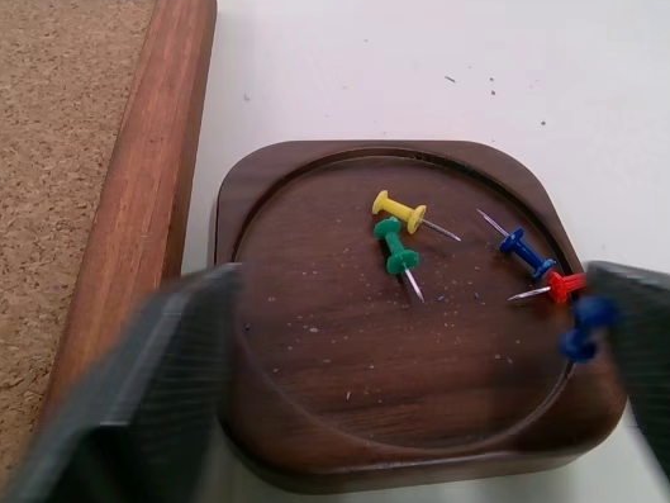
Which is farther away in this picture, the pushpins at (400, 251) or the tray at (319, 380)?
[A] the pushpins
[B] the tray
[A]

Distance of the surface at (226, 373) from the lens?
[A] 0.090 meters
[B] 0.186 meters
[A]

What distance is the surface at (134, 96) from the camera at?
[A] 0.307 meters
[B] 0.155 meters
[B]

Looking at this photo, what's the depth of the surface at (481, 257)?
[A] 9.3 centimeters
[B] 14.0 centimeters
[B]

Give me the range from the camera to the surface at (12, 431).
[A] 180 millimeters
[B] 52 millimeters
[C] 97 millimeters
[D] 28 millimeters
[C]

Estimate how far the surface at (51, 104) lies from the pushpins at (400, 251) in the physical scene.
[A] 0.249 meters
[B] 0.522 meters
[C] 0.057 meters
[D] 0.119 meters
[D]

